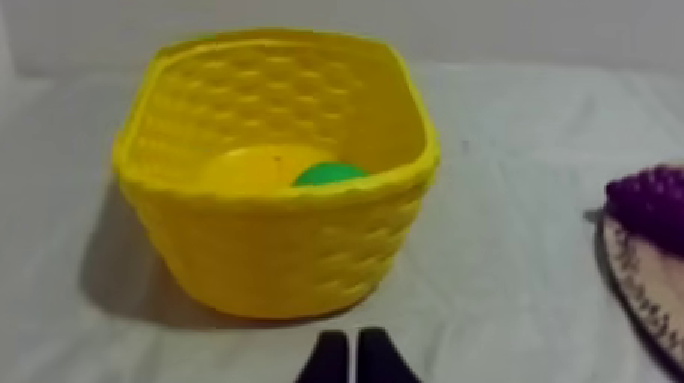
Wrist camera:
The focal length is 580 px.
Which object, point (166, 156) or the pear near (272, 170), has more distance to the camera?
the pear near (272, 170)
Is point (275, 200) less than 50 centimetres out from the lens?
yes
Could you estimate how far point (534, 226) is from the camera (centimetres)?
45.4 centimetres
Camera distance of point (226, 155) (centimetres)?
51.1 centimetres
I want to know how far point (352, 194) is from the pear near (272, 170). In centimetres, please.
21.0 centimetres
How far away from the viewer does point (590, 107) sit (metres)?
0.632 metres
